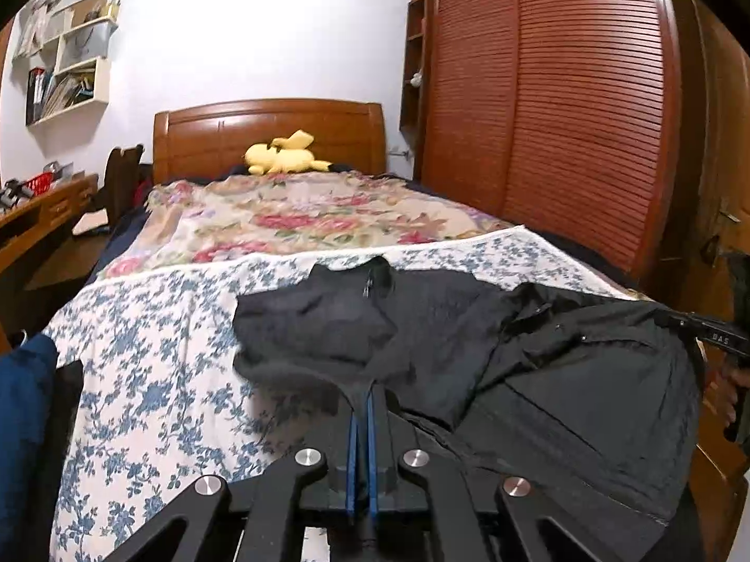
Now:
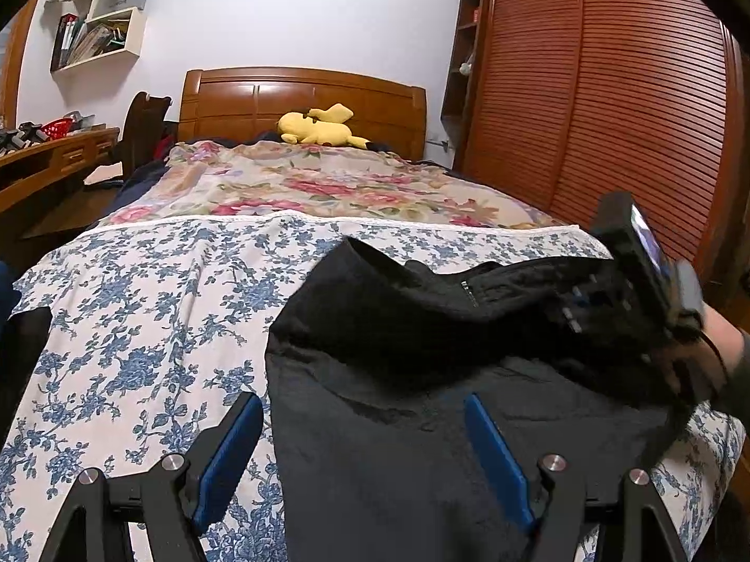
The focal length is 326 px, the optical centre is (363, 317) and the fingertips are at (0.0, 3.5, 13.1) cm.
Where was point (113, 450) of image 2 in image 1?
[147, 449]
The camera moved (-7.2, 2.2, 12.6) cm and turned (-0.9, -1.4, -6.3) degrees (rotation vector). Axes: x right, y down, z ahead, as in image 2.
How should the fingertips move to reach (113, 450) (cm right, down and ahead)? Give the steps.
Match in image 1: (147, 449)
Lens distortion: too large to triangulate
Depth ~ 16.2 cm
Right of the camera ~ -17.4 cm
Down from the camera ~ 9.3 cm
From the fingertips = (right, down, depth) - fingertips = (-17.4, 9.3, 16.2) - (0.0, 3.5, 13.1) = (-17.4, 5.8, 3.1) cm
Would the fingertips close on that exact spot? no
